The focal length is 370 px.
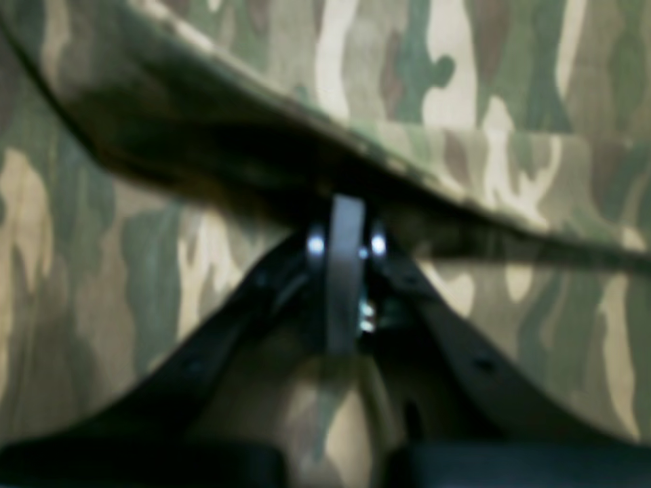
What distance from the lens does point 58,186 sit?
0.367ft

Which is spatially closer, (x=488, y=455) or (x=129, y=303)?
(x=488, y=455)

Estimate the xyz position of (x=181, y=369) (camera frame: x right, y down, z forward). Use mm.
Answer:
(-24, 21, 63)

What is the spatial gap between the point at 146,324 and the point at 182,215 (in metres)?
0.035

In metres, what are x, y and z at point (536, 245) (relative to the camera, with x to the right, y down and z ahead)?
(0.068, 0.000, 0.116)

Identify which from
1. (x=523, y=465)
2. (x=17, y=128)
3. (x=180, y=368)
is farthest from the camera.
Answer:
(x=17, y=128)

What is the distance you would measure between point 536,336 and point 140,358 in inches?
4.81

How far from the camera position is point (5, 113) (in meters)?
0.110

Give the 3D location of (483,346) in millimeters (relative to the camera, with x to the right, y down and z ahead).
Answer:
(29, 19, 67)

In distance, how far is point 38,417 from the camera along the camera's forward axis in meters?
0.111

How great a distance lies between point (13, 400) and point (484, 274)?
0.148 m

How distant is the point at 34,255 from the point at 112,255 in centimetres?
2.2

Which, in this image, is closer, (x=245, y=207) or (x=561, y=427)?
(x=561, y=427)

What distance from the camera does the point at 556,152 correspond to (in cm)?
11.5

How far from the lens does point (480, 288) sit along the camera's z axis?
0.375 ft

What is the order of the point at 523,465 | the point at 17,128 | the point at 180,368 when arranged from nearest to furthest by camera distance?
the point at 523,465 → the point at 180,368 → the point at 17,128

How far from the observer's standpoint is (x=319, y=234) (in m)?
0.096

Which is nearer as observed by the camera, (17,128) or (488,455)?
(488,455)

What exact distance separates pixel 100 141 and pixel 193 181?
2.9cm

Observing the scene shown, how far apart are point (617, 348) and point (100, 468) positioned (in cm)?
14.5

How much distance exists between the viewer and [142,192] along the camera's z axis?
4.51 inches

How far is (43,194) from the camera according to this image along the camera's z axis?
0.111 m

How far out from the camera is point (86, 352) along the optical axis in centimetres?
11.2
